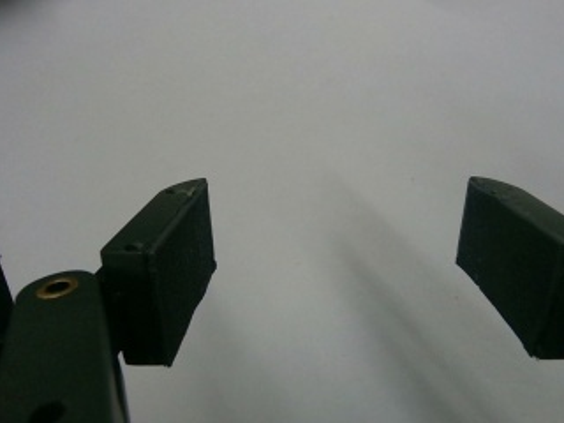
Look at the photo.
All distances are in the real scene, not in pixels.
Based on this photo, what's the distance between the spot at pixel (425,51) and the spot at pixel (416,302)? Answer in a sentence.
The distance is about 14.6 centimetres.
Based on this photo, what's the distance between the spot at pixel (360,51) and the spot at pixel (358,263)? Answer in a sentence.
The distance is about 13.4 centimetres.
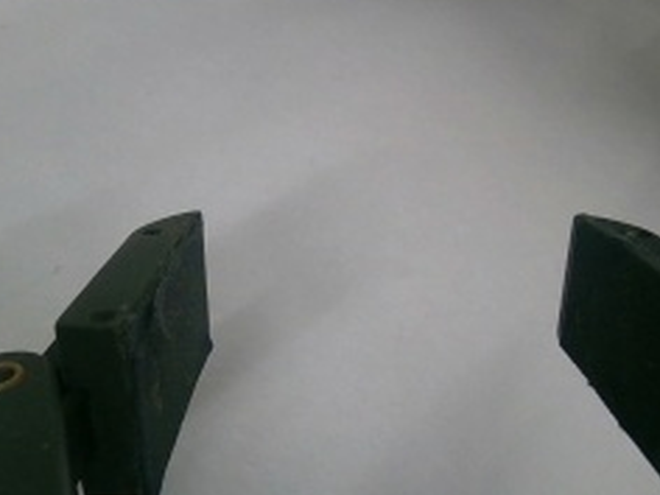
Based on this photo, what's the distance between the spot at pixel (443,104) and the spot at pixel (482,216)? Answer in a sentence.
The distance is about 4.0 centimetres.
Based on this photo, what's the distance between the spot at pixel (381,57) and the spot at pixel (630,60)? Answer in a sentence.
The distance is about 12.2 centimetres.
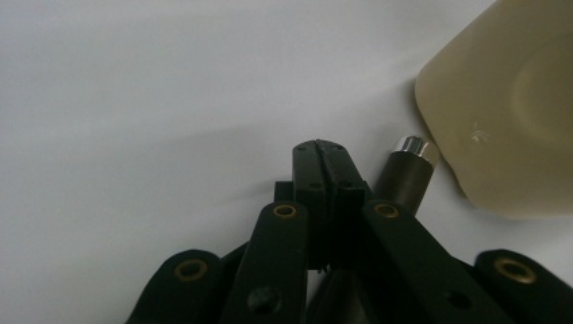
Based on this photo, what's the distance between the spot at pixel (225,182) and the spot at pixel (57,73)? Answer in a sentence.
The distance is about 8.2 centimetres.
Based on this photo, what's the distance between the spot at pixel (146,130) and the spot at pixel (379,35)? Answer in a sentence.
The distance is about 12.8 centimetres.
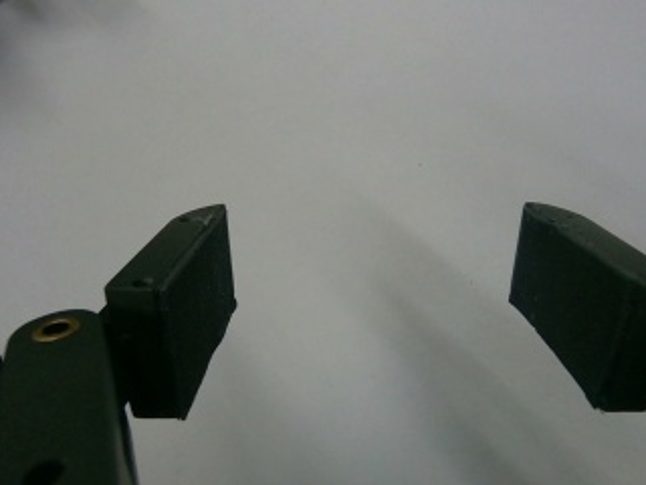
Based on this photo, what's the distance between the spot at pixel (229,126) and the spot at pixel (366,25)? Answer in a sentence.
The distance is about 9.5 centimetres.
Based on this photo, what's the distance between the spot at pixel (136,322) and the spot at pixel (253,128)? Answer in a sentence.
The distance is about 16.9 centimetres.
